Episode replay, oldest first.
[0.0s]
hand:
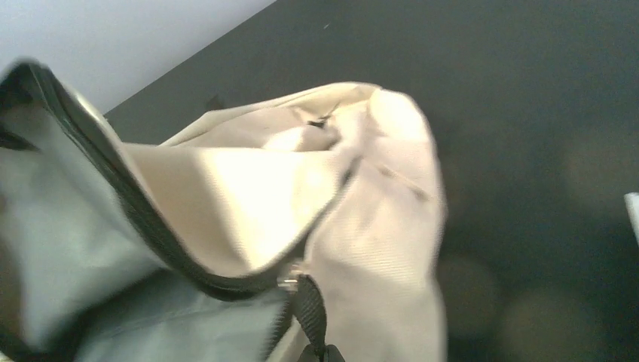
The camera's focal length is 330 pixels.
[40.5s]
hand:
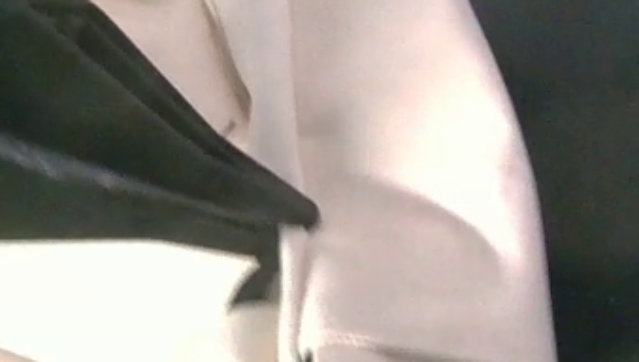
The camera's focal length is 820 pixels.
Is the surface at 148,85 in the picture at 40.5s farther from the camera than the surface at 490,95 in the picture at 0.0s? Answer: No
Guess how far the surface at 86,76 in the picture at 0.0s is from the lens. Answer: Around 55.3 centimetres
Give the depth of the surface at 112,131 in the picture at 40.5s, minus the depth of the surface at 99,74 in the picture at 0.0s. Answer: -41.6 centimetres
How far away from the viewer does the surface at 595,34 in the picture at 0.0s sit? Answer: Around 32.6 centimetres
